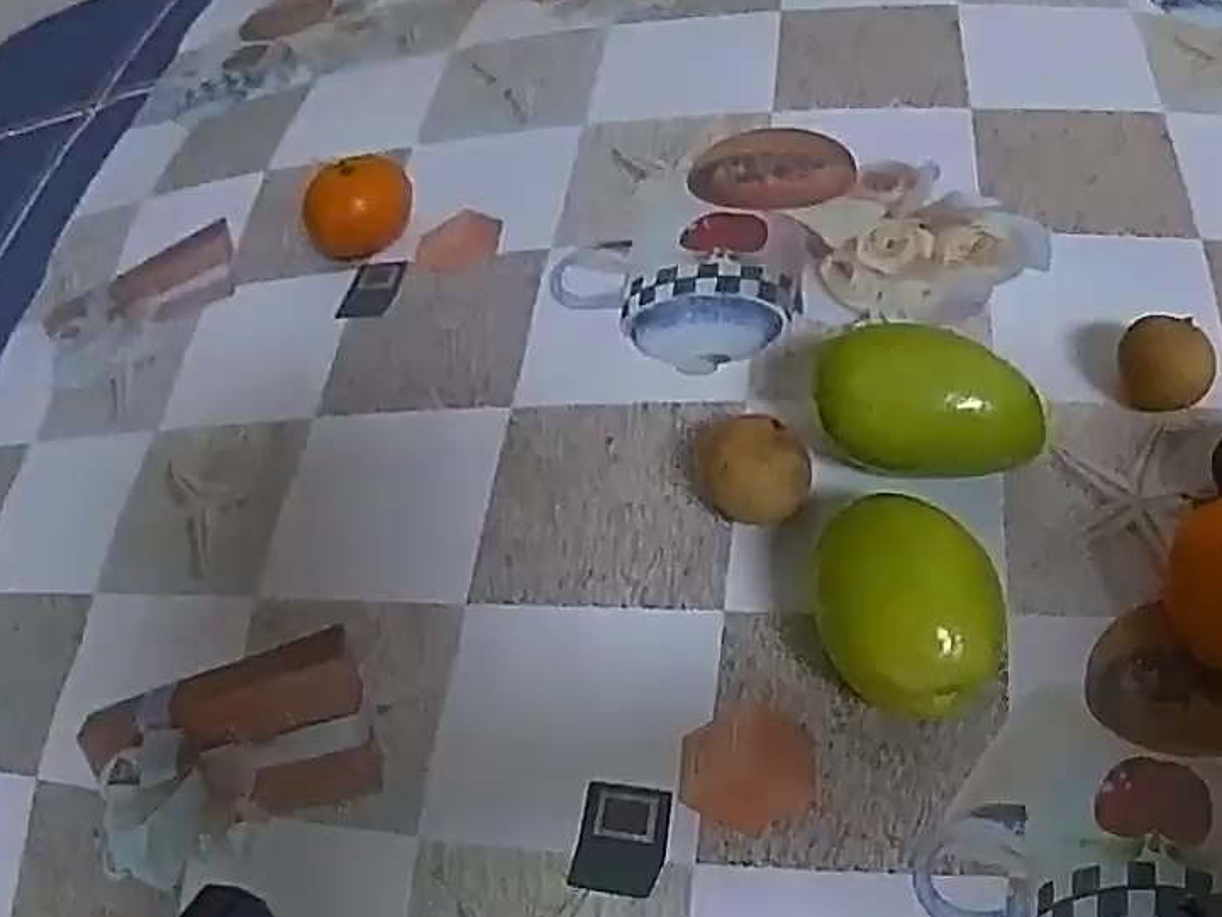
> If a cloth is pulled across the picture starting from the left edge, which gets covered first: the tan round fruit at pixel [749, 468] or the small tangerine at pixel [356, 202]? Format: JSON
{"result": "the small tangerine"}
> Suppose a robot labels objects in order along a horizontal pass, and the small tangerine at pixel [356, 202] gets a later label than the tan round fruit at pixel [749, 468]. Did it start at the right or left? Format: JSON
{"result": "right"}
